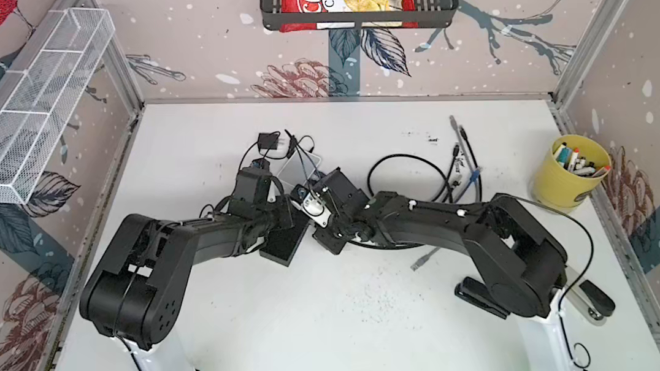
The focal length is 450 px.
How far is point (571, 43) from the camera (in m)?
1.17
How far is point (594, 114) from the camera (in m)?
1.15
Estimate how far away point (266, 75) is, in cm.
124.3
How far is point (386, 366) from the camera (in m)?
0.81
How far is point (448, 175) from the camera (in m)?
1.07
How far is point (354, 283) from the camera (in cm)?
91.0
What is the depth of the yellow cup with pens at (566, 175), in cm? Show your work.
Opposite edges: (540, 208), (593, 142)
Real size ≈ 17.8 cm
Size in the image = √((593 - 540)² + (208 - 142)²) = 85 px
Depth = focal length · real size / size in the image = 450 · 17.8 / 85 = 94.2 cm
